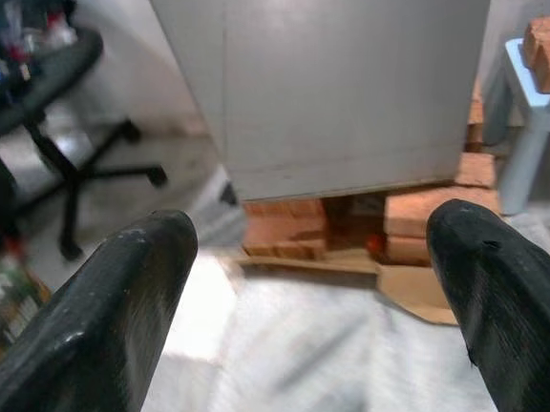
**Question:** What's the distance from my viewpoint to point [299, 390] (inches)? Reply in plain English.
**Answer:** From the viewpoint of this photo, point [299, 390] is 30.2in away.

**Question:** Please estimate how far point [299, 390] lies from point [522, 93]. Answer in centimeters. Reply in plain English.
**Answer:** A straight line from point [299, 390] to point [522, 93] would be 74.6cm long.

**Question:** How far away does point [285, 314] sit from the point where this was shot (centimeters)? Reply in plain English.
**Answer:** Measured from the camera, point [285, 314] is 87.2cm away.

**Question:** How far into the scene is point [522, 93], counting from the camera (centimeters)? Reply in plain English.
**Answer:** The estimated depth of point [522, 93] from the camera is 77.5cm.

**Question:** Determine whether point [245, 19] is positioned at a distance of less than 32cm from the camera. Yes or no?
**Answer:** No

